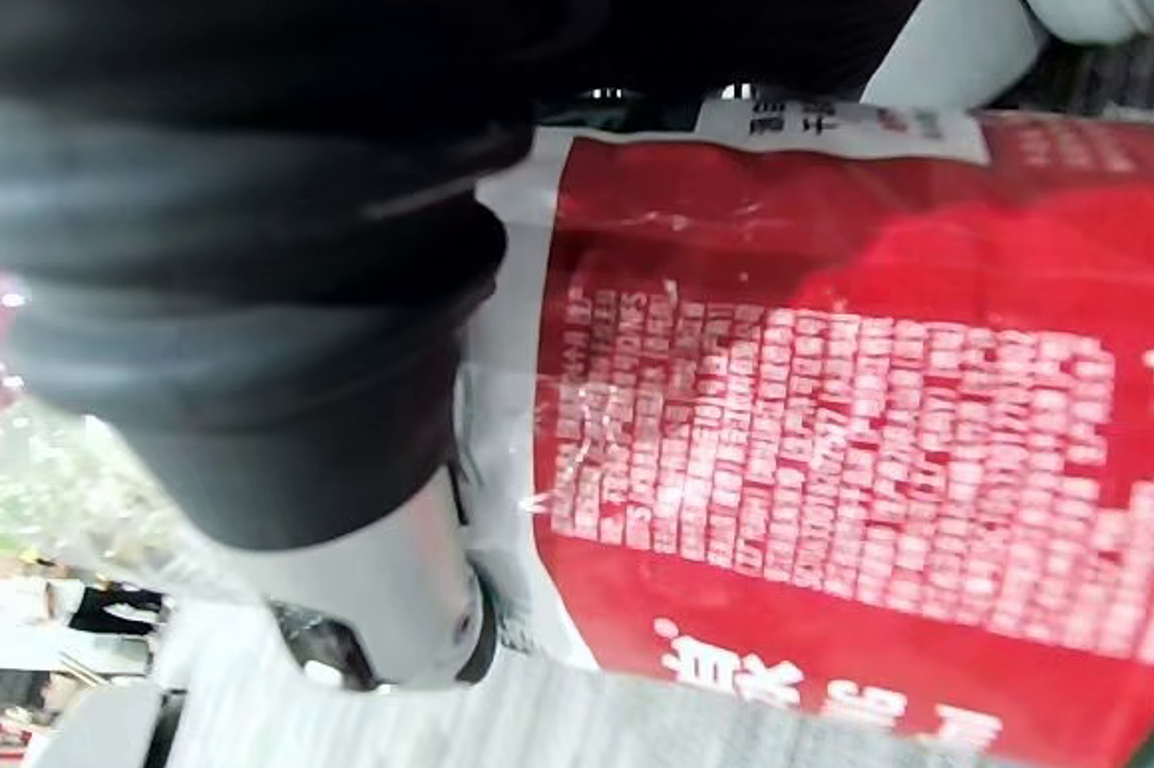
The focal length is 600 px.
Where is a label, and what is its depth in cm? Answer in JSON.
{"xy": [878, 456], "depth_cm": 7.0}
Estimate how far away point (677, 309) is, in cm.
7.2
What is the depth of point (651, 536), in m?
0.077
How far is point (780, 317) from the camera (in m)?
0.071
